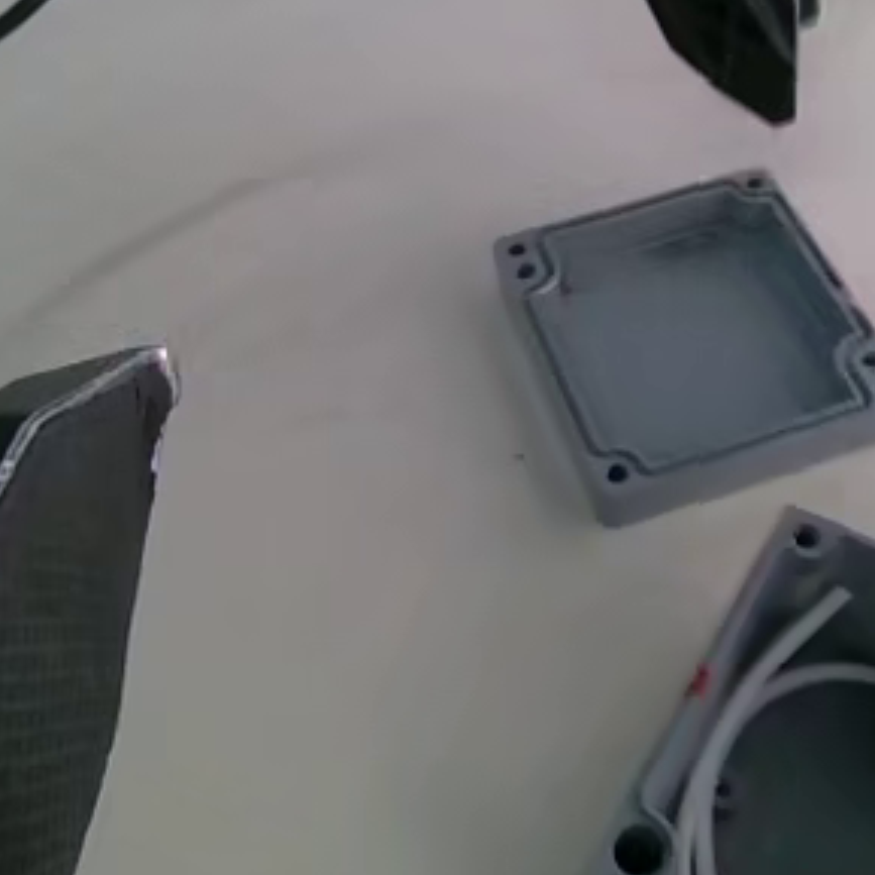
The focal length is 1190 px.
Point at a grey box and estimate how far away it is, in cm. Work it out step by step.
Pixel: (703, 352)
Edges: (542, 389), (847, 287)
Apparent span = √((847 - 542)² + (389 - 287)²) = 322 px
Physical span ≈ 7.4 cm
Depth = focal length · physical span / apparent span = 1190 · 7.4 / 322 = 27.3 cm
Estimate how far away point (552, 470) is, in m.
0.26
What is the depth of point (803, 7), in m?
0.25
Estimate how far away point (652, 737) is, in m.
0.22
